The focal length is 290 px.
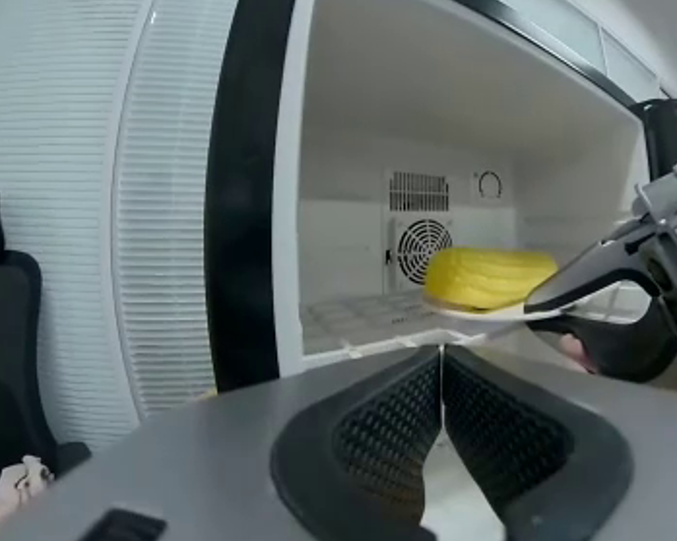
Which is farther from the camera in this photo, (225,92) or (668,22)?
(668,22)

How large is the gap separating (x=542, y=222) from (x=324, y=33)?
14.25 inches

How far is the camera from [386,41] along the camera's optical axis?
0.129 meters

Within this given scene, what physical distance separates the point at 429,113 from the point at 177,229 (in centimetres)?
69.2

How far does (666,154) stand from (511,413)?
346 millimetres

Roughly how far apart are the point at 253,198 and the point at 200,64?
2.722 ft

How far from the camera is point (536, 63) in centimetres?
12.6

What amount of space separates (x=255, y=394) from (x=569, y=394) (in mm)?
88

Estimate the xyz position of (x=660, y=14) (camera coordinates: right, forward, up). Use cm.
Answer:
(289.8, 93.1, 240.0)

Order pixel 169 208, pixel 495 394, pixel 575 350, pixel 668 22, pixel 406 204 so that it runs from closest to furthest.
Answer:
1. pixel 495 394
2. pixel 575 350
3. pixel 406 204
4. pixel 169 208
5. pixel 668 22

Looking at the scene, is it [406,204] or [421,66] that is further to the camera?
[406,204]

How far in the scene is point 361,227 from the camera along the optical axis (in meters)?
0.316

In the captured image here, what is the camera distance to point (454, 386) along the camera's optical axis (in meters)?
0.099

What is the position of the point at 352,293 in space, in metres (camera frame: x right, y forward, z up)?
(0.014, 0.322, -0.025)

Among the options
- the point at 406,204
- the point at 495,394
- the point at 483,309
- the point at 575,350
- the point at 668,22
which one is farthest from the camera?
the point at 668,22

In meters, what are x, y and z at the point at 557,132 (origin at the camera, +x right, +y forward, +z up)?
(0.234, 0.233, 0.148)

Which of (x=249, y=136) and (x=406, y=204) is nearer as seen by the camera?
(x=249, y=136)

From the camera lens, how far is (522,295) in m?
0.184

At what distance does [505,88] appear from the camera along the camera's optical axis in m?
0.162

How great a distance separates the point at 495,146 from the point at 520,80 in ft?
0.578

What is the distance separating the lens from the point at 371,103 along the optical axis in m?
0.209

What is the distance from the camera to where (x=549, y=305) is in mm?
158

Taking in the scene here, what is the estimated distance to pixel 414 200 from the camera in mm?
330
